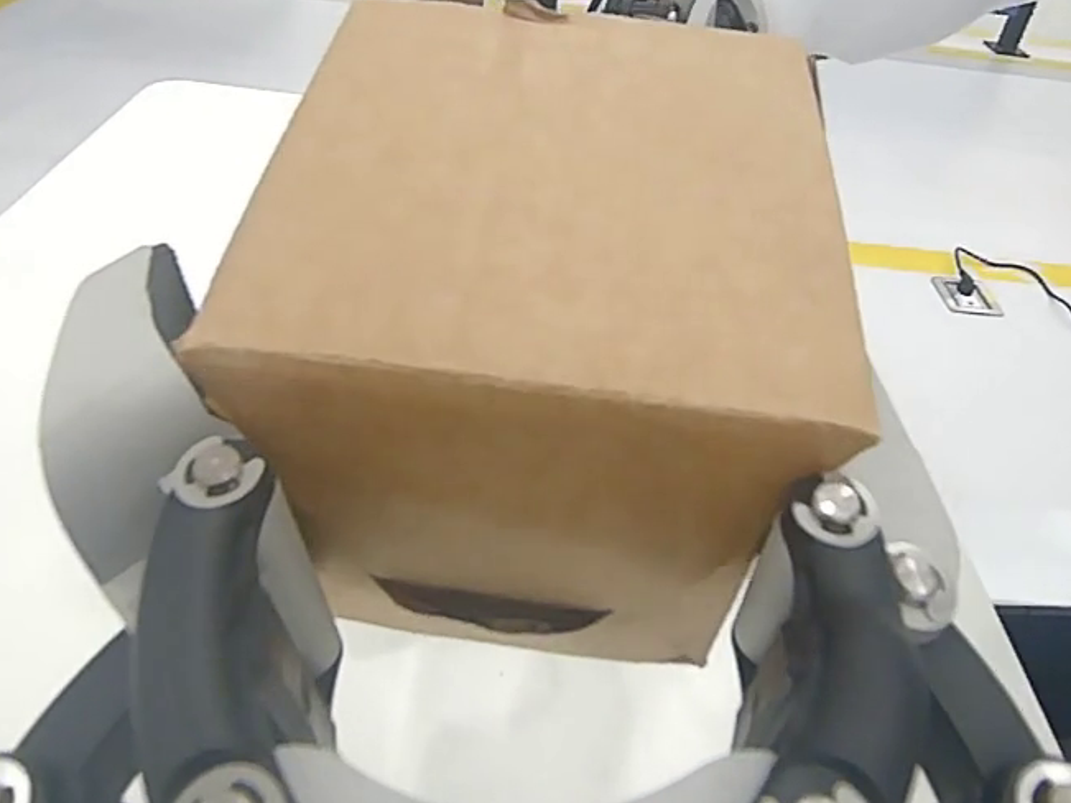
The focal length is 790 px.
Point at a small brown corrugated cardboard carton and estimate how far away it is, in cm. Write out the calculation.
Pixel: (527, 316)
Opposite edges: (211, 285), (867, 370)
Size in the image = sqrt((867 - 211)**2 + (370 - 285)**2) = 661 px
True size ~ 7.6 cm
Distance from the camera = focal length * true size / size in the image = 790 * 7.6 / 661 = 9.1 cm
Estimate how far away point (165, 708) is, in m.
0.068
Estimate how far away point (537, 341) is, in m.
0.089
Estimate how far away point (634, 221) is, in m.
0.098
